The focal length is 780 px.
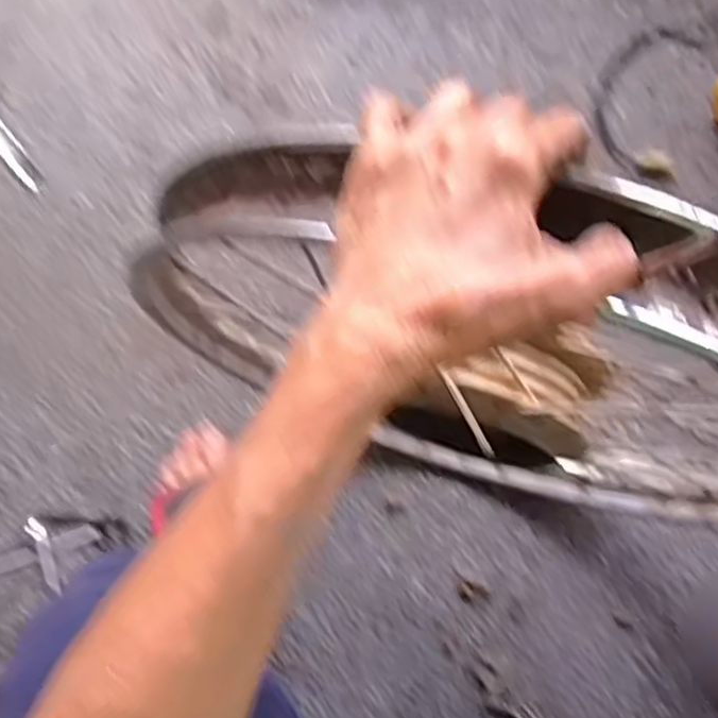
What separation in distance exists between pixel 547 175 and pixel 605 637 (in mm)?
559

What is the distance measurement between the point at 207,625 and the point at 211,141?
705mm

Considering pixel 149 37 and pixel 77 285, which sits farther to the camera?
pixel 149 37

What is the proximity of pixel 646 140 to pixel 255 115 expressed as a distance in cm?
41.4

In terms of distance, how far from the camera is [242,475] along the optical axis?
0.246 m

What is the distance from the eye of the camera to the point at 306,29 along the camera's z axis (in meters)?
0.886

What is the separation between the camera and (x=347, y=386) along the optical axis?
24.7cm

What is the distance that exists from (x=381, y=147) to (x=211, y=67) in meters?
0.643

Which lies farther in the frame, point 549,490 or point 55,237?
point 55,237

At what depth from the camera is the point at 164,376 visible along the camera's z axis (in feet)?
2.563

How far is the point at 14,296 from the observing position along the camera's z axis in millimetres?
799

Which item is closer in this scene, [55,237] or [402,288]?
[402,288]

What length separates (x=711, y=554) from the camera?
721 millimetres

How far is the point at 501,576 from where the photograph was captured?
722mm

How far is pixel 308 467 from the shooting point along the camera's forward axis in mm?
244

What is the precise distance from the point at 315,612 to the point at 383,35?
24.12 inches

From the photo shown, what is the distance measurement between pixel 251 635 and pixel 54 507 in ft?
1.850

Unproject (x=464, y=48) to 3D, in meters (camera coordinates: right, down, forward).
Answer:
(0.115, -0.335, 0.873)

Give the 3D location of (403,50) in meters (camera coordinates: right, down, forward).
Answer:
(0.048, -0.334, 0.877)

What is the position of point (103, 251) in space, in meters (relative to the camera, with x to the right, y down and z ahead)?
(-0.262, -0.109, 0.815)

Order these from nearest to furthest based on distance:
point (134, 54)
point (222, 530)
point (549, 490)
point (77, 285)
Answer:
point (222, 530), point (549, 490), point (77, 285), point (134, 54)

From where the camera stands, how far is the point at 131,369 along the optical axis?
2.574 feet

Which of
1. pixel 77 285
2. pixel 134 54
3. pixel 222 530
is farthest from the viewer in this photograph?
pixel 134 54
